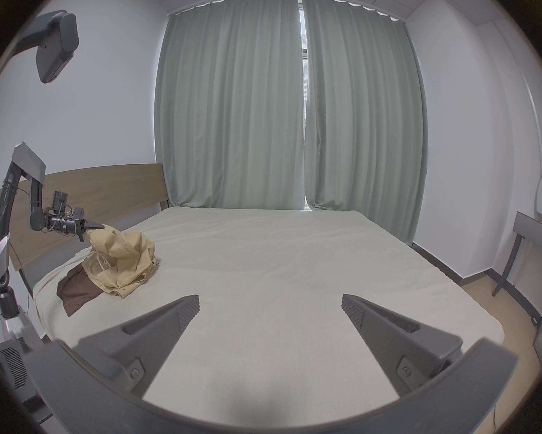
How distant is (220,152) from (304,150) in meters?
0.785

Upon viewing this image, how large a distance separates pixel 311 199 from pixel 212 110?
1265 mm

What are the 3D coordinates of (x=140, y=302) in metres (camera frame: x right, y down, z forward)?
(-0.417, 0.270, 0.357)

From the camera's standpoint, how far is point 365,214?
1.441 meters

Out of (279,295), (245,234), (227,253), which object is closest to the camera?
(279,295)

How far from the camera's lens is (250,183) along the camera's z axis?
4.664ft

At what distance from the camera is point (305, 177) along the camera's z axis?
4.521 feet

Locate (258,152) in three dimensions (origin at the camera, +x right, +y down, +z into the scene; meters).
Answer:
(-0.114, -0.575, 1.328)

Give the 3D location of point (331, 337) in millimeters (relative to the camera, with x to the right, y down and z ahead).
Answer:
(144, 284, 292)

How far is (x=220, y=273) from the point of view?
0.534m

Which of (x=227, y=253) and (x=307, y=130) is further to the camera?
(x=307, y=130)

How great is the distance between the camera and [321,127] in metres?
1.211

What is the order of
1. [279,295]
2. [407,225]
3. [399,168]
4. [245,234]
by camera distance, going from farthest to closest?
[407,225], [399,168], [245,234], [279,295]

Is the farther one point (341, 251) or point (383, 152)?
point (383, 152)

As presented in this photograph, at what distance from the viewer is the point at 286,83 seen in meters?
1.115

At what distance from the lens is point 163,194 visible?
4.594 ft

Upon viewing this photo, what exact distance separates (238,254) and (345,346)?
21.02 inches

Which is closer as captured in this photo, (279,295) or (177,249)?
(279,295)

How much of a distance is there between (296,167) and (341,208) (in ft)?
1.951

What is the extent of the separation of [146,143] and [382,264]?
2.059 m

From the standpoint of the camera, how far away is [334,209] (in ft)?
4.697

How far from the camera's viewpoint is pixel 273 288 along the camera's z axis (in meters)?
0.470

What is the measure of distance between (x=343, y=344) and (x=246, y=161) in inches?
55.24
